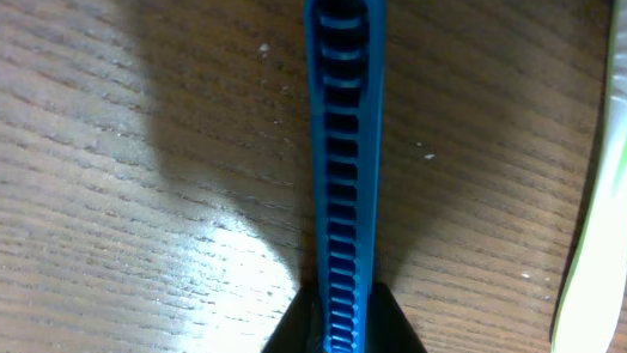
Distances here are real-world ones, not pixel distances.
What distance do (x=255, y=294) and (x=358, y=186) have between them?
40mm

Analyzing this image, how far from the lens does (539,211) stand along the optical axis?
0.281 ft

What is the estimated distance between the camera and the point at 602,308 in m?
0.09

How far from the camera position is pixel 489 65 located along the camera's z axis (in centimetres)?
6.7

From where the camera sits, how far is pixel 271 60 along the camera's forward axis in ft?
0.21

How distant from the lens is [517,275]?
96 mm

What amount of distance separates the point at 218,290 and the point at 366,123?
55 millimetres

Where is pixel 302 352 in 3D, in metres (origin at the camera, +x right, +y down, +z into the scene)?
(-0.002, 0.032, 0.072)

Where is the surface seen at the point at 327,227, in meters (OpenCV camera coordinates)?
(0.003, 0.011, 0.081)

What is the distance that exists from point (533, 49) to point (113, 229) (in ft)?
0.29

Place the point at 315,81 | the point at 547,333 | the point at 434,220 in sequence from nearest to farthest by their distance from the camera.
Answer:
1. the point at 315,81
2. the point at 434,220
3. the point at 547,333

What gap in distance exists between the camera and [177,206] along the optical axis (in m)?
0.08

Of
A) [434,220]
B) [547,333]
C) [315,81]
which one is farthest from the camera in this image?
[547,333]

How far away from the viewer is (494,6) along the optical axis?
0.201 ft

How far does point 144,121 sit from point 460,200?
0.07m

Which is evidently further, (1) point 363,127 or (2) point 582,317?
(2) point 582,317

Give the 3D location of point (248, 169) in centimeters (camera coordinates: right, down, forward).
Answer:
(-1.3, -0.1, 7.6)

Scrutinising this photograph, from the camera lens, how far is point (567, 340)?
102 mm

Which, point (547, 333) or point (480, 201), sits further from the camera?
point (547, 333)

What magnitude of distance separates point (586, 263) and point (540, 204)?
2.0cm

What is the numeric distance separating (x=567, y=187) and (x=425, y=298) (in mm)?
43

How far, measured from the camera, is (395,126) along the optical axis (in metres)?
0.07

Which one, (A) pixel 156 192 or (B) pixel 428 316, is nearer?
(A) pixel 156 192
